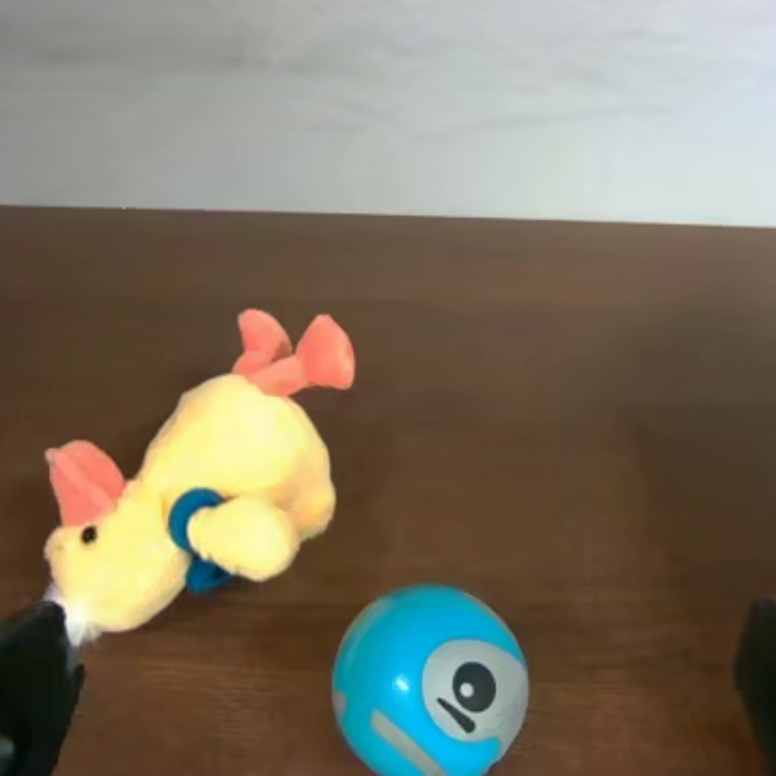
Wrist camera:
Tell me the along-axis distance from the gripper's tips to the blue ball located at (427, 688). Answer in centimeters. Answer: 6 centimeters
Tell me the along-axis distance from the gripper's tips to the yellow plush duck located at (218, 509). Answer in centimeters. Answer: 13 centimeters
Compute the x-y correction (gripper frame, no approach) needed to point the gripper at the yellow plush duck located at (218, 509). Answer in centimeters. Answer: 7 centimeters left, 7 centimeters down
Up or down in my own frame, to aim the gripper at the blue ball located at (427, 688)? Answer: down
